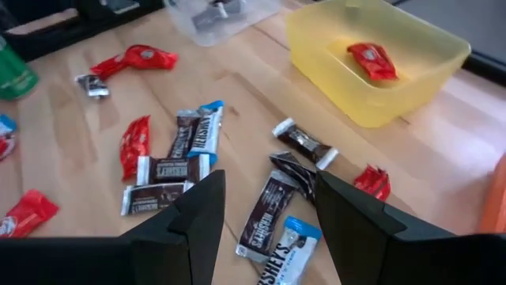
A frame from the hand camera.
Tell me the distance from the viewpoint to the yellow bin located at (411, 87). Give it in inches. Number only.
9.8

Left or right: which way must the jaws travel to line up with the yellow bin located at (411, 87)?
right

